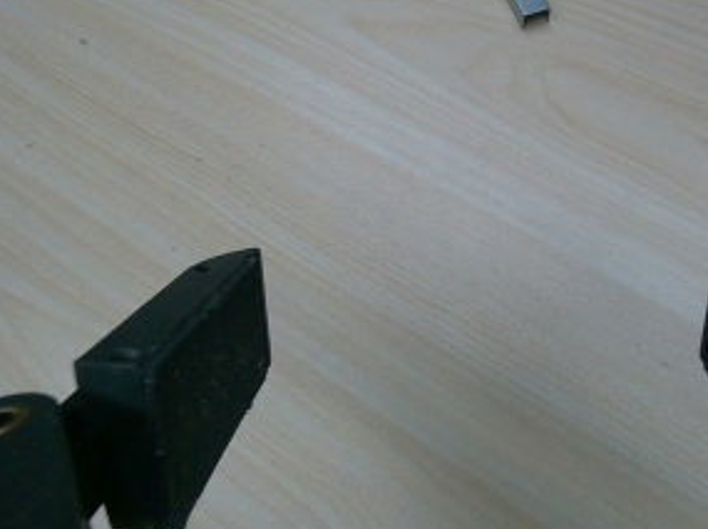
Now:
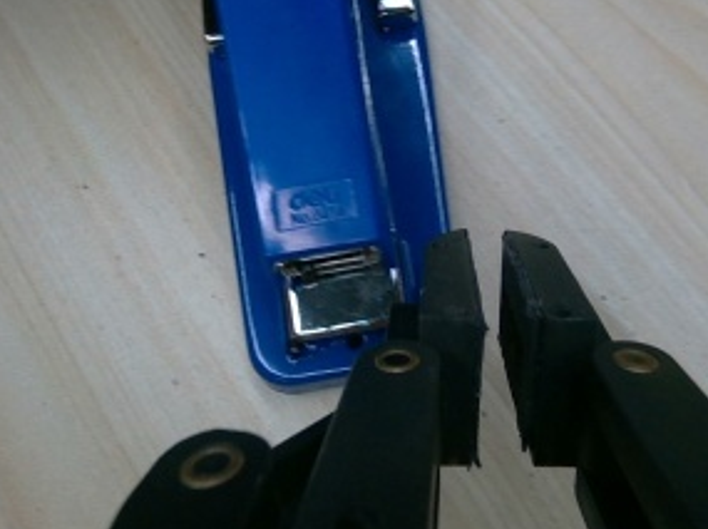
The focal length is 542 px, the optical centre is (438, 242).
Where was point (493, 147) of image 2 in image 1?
[182, 44]
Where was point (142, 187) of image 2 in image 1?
out of view
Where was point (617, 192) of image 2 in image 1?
[253, 40]
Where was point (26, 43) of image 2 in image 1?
out of view
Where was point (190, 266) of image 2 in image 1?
[25, 156]
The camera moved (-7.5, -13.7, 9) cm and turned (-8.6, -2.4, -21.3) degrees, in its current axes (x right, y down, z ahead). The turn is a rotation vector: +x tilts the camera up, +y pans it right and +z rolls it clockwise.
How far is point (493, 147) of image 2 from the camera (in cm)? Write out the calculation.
In image 1: (182, 44)
Lens distortion: small
Without the rotation = (182, 44) rotated by (8.6, 2.4, 21.3) degrees = (299, -132)
Shift in y = -132 - 147 = -279 px
Pixels from centre = -132 - 242 = -374 px
Depth = (focal length * move down - pixels from centre * move ahead) / shift = (542 * (-13.7) - (-374) * 9) / (-279) = (-7425.4 - (-3366)) / (-279) = -4059.4 / (-279) = 14.5 cm
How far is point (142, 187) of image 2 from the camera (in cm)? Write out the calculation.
In image 1: out of view, so can't triangulate
Estimated depth ≈ 13.9 cm
